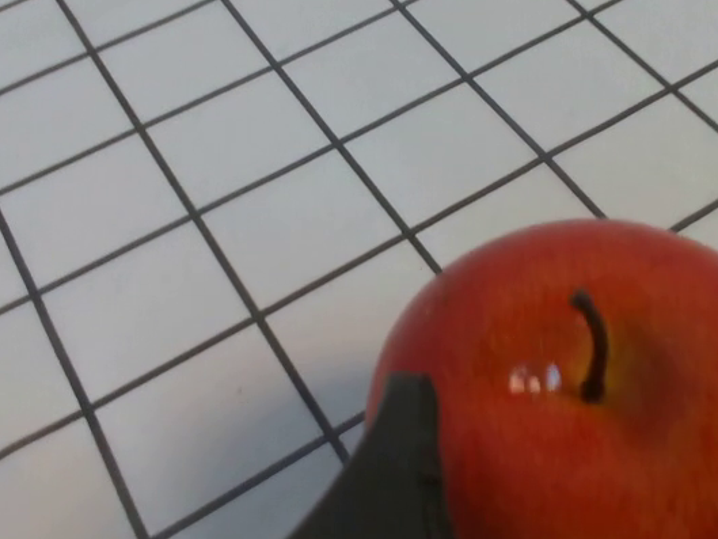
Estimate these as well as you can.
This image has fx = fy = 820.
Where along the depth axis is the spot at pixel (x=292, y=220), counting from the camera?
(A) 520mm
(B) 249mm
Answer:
(B) 249mm
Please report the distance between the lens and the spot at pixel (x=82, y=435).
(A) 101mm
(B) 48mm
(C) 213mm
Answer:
(C) 213mm
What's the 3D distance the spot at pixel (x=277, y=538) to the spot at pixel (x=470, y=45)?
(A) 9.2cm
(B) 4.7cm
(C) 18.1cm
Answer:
(C) 18.1cm
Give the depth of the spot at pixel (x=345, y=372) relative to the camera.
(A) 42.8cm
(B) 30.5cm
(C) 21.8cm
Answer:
(C) 21.8cm
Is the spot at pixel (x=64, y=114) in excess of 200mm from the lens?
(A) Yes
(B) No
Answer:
(A) Yes
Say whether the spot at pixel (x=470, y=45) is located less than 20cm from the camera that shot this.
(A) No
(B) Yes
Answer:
(A) No
